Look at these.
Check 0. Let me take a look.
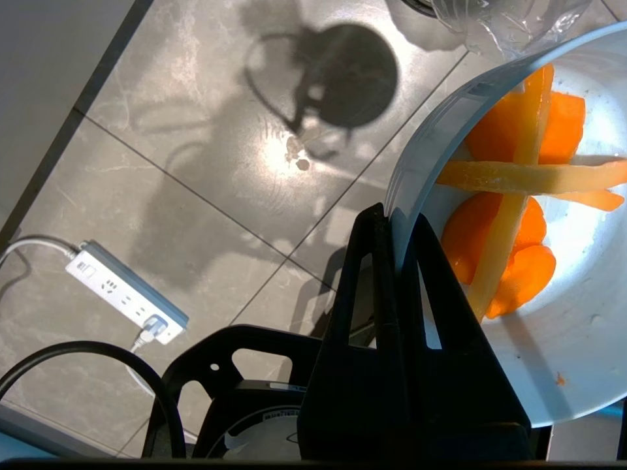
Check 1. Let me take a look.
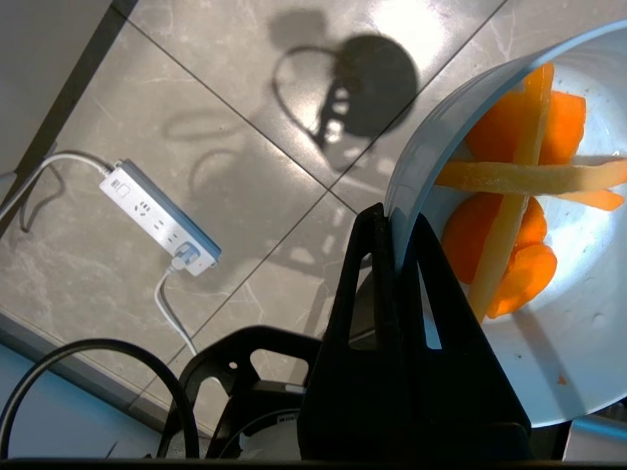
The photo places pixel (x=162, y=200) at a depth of 70.4 cm.
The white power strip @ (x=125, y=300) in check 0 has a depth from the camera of 73.7 cm.
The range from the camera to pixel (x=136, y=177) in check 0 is 68.1 cm.
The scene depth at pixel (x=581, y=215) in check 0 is 17.3 cm.
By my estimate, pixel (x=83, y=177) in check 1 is 72.1 cm from the camera.
